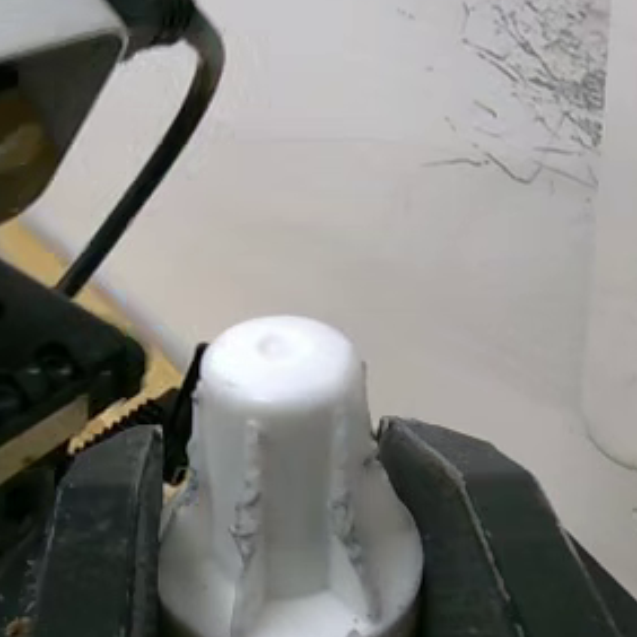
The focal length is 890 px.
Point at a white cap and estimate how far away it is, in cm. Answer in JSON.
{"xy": [292, 540], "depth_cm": 7.7}
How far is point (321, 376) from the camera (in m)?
0.075
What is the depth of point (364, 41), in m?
0.274
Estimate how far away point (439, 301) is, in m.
0.296
